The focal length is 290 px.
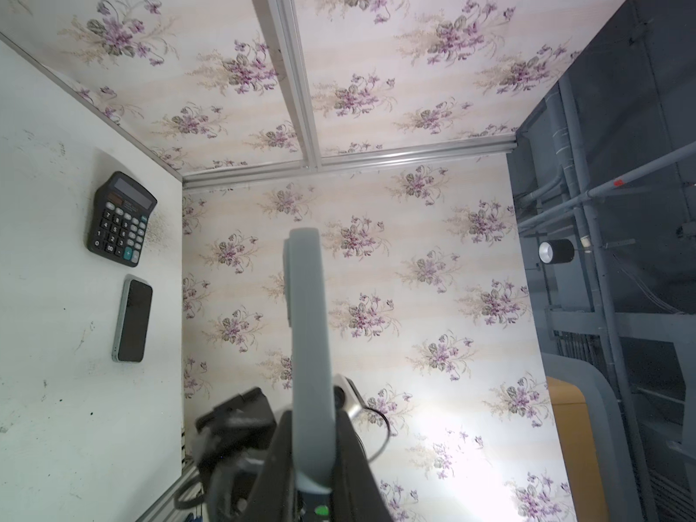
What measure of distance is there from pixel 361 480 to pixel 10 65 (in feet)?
2.03

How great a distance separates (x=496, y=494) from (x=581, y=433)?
1.81 metres

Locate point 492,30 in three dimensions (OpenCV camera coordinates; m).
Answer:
(0.251, -0.381, 0.546)

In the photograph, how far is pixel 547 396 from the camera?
32.37 inches

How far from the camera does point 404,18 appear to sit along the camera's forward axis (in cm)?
49.4

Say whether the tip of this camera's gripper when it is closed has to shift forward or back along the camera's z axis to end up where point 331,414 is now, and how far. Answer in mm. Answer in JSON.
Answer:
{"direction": "back", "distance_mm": 18}

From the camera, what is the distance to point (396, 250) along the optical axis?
33.86 inches

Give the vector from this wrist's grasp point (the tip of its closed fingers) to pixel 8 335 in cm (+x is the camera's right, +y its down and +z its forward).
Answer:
(-41.7, 3.8, 23.1)

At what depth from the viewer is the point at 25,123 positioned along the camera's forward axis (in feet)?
1.19

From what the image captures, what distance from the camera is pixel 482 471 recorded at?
79.0cm

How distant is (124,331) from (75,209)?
0.22 metres

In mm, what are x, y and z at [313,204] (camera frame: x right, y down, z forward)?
(-108, -157, 866)

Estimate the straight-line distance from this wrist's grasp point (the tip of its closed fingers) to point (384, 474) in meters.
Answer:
0.84

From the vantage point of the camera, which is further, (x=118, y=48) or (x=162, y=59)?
(x=162, y=59)

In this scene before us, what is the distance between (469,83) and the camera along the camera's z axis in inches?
25.99

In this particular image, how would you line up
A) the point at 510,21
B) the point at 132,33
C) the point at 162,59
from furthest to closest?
the point at 510,21
the point at 162,59
the point at 132,33

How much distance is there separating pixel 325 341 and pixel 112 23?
0.59m

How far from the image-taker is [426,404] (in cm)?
81.1

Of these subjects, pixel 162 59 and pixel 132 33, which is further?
pixel 162 59

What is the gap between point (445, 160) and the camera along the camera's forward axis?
2.912ft

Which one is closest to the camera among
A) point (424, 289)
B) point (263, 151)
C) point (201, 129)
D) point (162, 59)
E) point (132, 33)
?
point (132, 33)

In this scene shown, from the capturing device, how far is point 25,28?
1.193ft

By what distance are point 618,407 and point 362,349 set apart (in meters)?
2.18

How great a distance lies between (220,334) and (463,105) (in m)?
0.84

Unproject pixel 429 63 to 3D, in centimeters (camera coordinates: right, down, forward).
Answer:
(15.6, -36.2, 59.2)

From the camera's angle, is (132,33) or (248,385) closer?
(132,33)

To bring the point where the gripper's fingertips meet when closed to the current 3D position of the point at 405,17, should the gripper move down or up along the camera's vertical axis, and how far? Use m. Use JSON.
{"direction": "up", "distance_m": 0.425}
